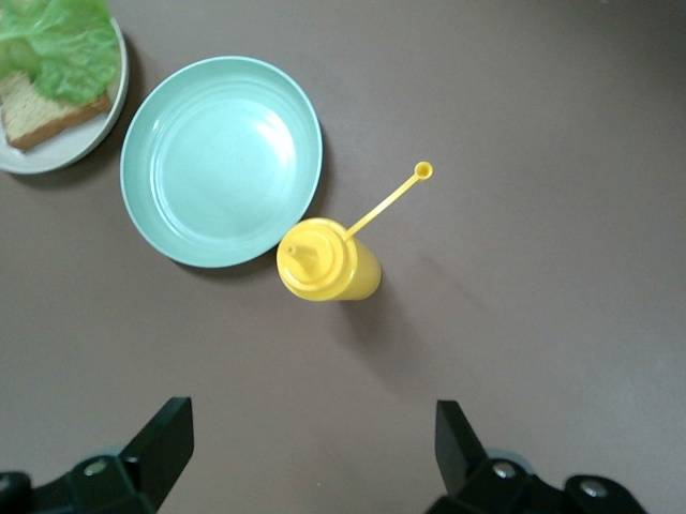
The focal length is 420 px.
Operator: How do the point at [55, 330] and the point at [429, 209] compare, which is closer to the camera? Reply in plain English.
Robot: That would be the point at [429, 209].
Operator: Compute the depth difference, the point at [213, 140] minus the point at [325, 248]. Report lengths in mm. Reply in plain English.
Robot: Estimated 182 mm.
Operator: What is the distance between the camera and the point at [332, 45]? Report lengths in mm. Reply in plain English.
Robot: Somewhere near 398 mm.
Operator: How much distance separates the camera from the point at [225, 377]? Report lengths in mm. Reply in plain English.
Robot: 383 mm or so.
Operator: Along the viewing direction, how far away is the point at [528, 102]? Report lengths in mm. Reply in plain English.
Robot: Somewhere near 360 mm.
Operator: What's the 3D distance the point at [332, 45] to the point at [225, 377]? Report lengths in mm. Reply in plain English.
Robot: Best guess: 331 mm.
Operator: Report the point-to-point distance between the point at [429, 209] and the point at [325, 248]. Report lengths in mm. Reply in plain English.
Robot: That's roughly 171 mm.
